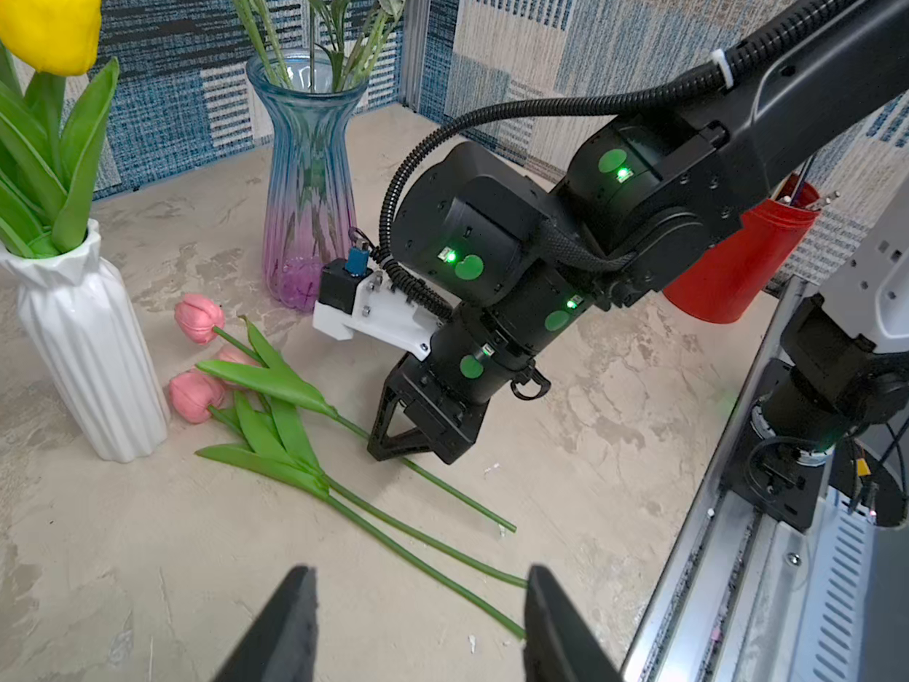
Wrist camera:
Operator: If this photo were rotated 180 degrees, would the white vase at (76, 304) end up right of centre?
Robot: yes
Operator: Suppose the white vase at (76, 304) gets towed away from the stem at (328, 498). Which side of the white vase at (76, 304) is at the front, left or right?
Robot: left
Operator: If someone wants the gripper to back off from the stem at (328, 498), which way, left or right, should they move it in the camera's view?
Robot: right
